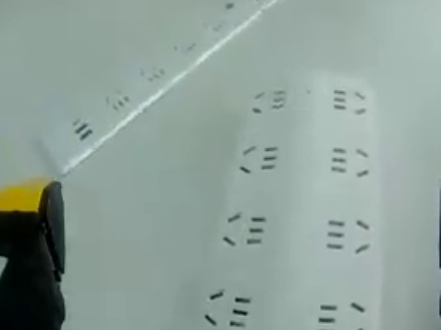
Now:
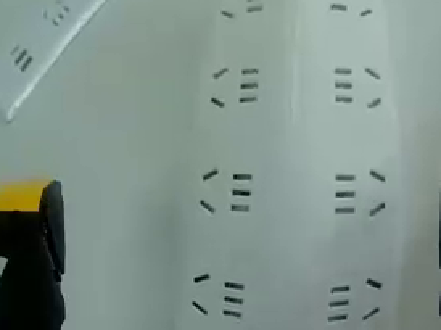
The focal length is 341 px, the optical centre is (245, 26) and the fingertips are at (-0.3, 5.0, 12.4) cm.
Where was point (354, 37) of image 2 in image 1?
[350, 128]
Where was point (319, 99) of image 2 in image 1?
[320, 168]
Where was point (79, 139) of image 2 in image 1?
[126, 196]
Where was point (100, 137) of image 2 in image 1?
[145, 196]
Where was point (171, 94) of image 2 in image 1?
[207, 168]
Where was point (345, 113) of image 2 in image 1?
[339, 179]
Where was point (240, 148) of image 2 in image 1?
[259, 200]
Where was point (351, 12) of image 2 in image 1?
[349, 110]
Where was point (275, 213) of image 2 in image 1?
[281, 246]
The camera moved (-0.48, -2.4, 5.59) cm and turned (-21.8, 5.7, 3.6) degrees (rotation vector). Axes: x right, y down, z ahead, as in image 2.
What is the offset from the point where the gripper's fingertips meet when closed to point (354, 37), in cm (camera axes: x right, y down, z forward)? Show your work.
In image 1: (350, 128)
Lens distortion: too large to triangulate
Depth by eye ≈ 15.0 cm
Right of the camera ≈ 5.0 cm
Down from the camera ≈ 0.5 cm
From the fingertips = (right, down, depth) − fingertips = (5.0, 0.5, 15.0) − (-0.3, 5.0, 12.4) = (5.3, -4.5, 2.6) cm
Between the fingers? no
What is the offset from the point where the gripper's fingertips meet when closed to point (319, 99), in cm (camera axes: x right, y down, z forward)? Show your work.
In image 1: (320, 168)
Lens distortion: too large to triangulate
Depth by eye ≈ 13.6 cm
Right of the camera ≈ 3.1 cm
Down from the camera ≈ 3.0 cm
From the fingertips = (right, down, depth) − fingertips = (3.1, 3.0, 13.6) − (-0.3, 5.0, 12.4) = (3.4, -2.0, 1.2) cm
Between the fingers? no
